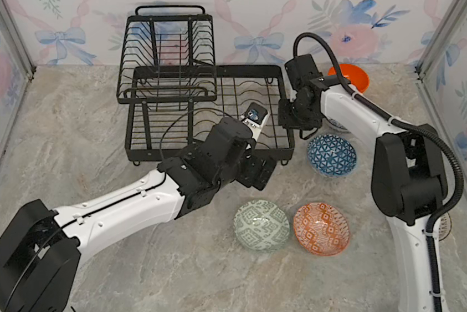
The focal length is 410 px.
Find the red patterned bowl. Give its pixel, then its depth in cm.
(321, 230), 90.4 cm
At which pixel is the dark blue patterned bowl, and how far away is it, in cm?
(330, 155), 102.2 cm
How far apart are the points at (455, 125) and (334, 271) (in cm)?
56.5
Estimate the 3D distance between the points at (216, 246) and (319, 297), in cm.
22.9
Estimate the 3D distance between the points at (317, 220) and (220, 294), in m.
0.263
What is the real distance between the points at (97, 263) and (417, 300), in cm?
60.4
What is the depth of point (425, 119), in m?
1.113
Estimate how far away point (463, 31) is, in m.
1.087
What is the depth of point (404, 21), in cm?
113.6
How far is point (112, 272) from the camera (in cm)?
86.4
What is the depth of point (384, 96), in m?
1.161
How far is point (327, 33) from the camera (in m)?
1.169
